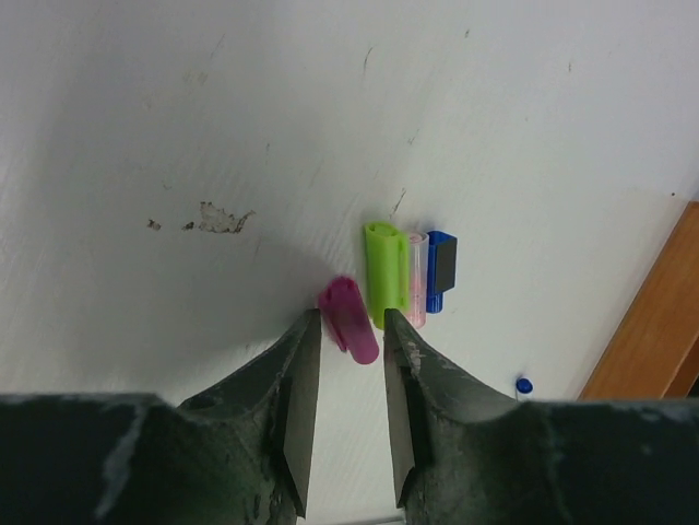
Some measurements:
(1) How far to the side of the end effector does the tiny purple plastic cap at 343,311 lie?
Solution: left by 2 mm
